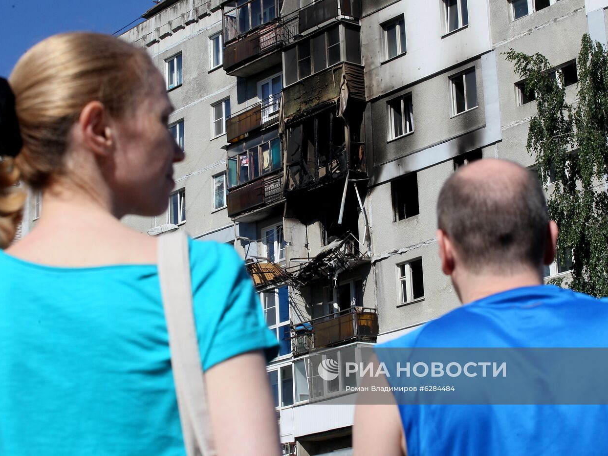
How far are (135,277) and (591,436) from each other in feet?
6.56

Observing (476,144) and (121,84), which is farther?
(476,144)

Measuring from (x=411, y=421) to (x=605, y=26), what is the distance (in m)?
45.3

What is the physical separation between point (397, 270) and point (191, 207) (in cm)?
1875

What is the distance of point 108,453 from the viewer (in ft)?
11.5

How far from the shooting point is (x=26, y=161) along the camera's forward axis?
404cm

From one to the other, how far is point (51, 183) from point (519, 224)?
189cm

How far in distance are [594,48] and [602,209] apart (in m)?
3.51

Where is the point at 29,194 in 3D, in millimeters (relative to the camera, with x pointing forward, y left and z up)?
(4137, 562, 68)

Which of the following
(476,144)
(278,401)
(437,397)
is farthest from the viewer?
(278,401)

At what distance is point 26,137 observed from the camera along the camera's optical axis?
3991 mm

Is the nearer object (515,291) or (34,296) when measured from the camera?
(34,296)

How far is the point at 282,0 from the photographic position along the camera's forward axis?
70896mm

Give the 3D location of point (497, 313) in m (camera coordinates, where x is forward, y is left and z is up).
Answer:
(5.56, -0.53, -0.24)

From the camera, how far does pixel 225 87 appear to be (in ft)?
247

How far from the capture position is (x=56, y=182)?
13.3 feet

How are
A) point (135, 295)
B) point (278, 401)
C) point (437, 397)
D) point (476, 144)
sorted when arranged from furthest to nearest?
point (278, 401)
point (476, 144)
point (437, 397)
point (135, 295)

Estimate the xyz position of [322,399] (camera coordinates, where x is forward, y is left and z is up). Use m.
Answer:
(62.58, -0.58, -5.30)

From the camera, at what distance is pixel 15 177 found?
403cm

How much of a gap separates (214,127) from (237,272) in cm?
7243

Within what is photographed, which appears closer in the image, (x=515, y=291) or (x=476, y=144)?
(x=515, y=291)

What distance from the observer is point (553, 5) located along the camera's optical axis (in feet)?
172

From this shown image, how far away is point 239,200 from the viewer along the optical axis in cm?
6988
